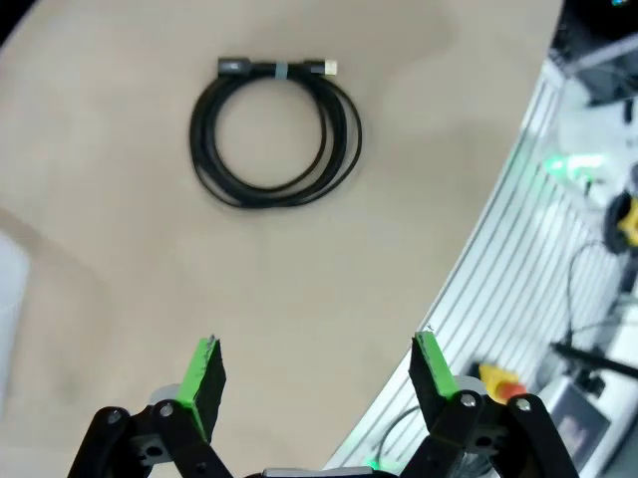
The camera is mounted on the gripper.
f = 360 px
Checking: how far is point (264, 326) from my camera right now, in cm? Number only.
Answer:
34.1
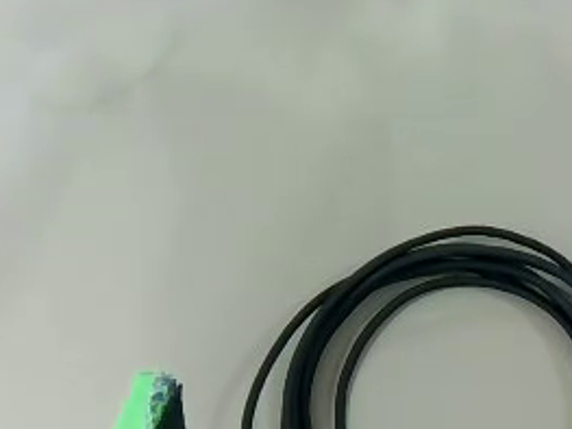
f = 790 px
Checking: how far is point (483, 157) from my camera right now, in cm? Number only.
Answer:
36.0
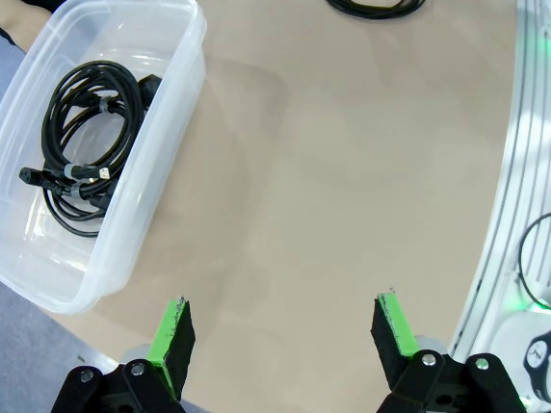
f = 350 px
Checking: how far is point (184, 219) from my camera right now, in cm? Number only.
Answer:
37.8
